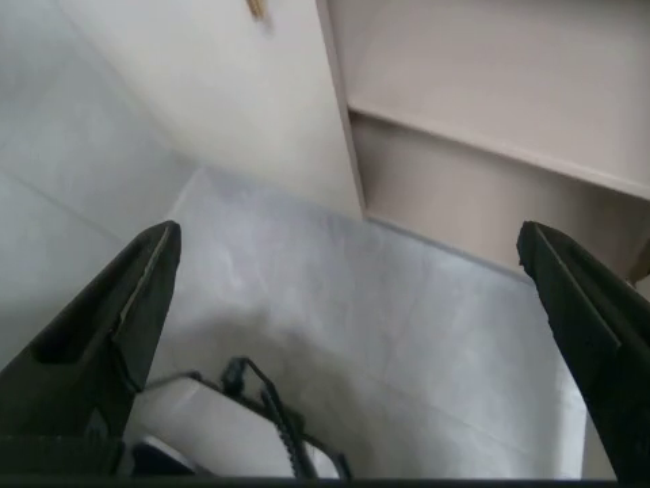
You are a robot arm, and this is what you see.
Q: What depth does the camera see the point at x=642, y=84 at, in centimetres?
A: The point at x=642, y=84 sits about 44.4 cm away.
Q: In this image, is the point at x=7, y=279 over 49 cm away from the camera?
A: Yes.
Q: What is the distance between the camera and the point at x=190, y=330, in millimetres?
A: Depth: 808 mm.
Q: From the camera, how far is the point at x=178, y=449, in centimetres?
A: 63.8 cm.
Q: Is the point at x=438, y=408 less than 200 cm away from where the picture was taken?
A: Yes.
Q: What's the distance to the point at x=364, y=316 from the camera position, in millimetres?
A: About 776 mm.
